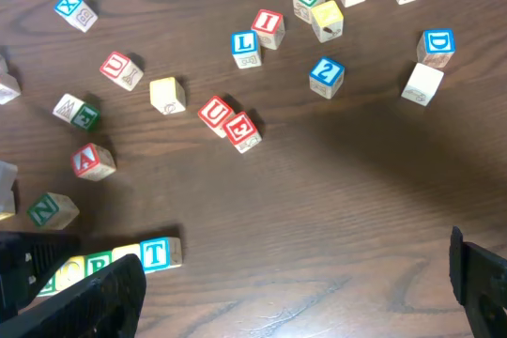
- lateral offset of the blue-lettered cube at pixel (244, 38) from the gripper fingers?
- Left by 5.9 centimeters
- lateral offset of the red-lettered cube at pixel (240, 130) from the gripper fingers?
- Left by 5.8 centimeters
- How far to go forward till I'm level with the red-lettered cube at pixel (240, 130)?
- 24.5 centimeters
- In the direction the gripper is pointing, how far off is the blue-lettered cube at pixel (244, 38)?
- 31.8 centimeters
- Operator here: in the gripper camera, should I jog up or down to aim at the blue-lettered cube at pixel (244, 38)?
- Up
